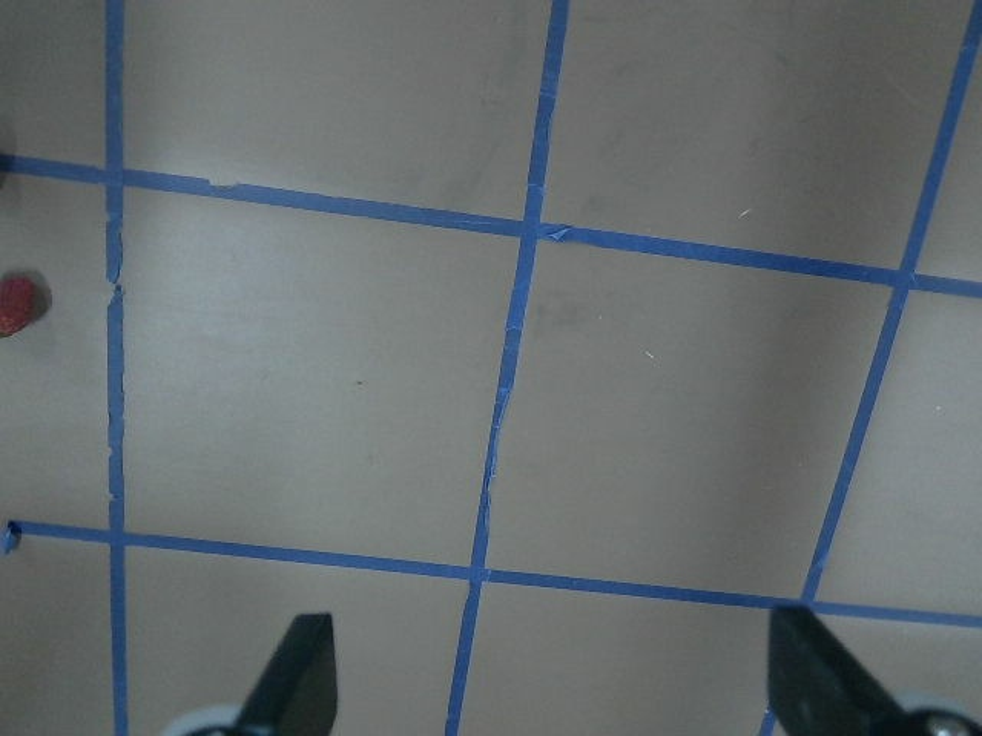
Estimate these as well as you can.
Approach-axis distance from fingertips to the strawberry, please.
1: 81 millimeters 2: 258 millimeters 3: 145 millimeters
2: 258 millimeters
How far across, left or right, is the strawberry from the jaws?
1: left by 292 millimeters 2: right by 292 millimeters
1: left by 292 millimeters
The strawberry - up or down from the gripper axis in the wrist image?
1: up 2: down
1: up
